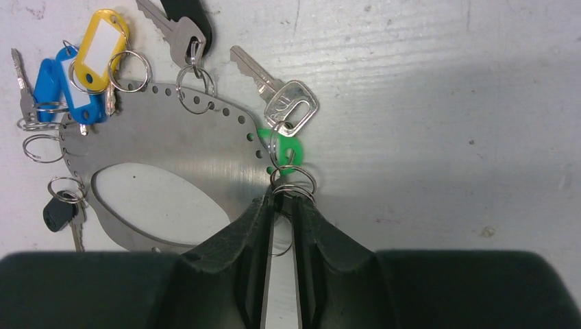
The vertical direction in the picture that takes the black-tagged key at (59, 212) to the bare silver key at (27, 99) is up.
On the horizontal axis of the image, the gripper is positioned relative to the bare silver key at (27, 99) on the right.
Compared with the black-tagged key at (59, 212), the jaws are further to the right in the image.
